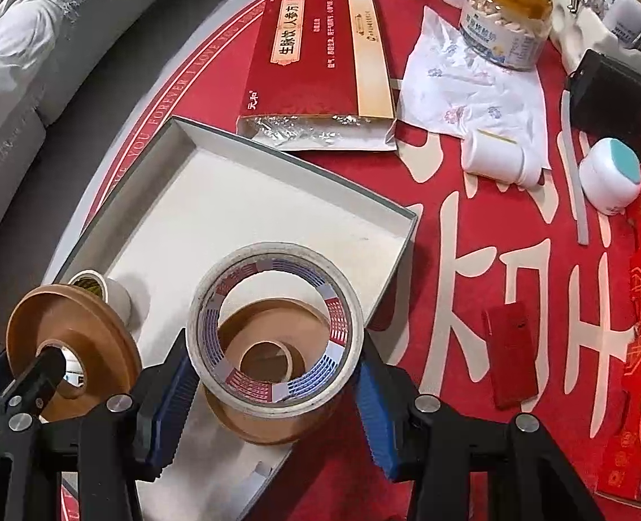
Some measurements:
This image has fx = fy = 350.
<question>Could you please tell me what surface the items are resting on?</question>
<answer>A red, patterned tablecloth</answer>
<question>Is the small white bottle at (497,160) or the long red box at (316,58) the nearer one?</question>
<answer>The small white bottle is closer to the camera.</answer>
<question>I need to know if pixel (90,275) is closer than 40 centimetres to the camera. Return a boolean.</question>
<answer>True</answer>
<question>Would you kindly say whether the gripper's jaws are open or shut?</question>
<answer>The gripper's jaws are open.</answer>
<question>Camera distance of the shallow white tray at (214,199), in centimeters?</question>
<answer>I'd say 25.4 centimetres.</answer>
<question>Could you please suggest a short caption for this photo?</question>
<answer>Robot gripper over rolls of tape</answer>
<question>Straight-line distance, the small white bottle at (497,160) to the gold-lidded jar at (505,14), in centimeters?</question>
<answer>It comes to 17.2 centimetres.</answer>
